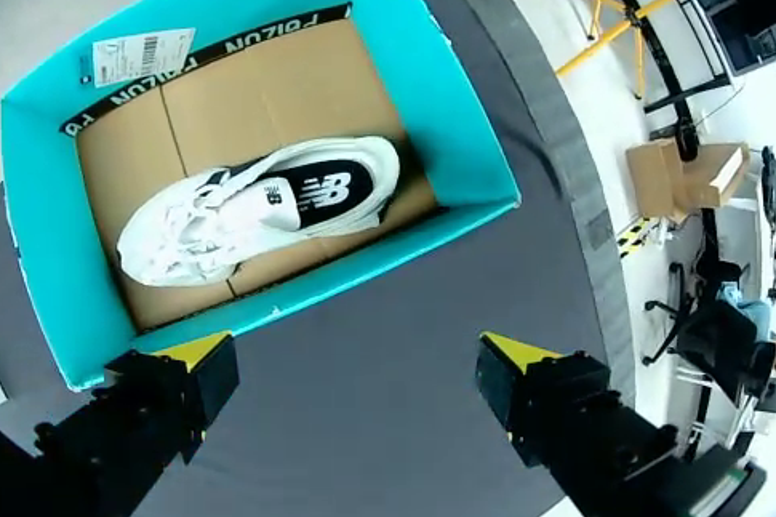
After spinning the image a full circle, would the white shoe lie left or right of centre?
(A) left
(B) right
(A) left
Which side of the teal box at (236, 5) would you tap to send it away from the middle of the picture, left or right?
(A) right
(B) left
(A) right
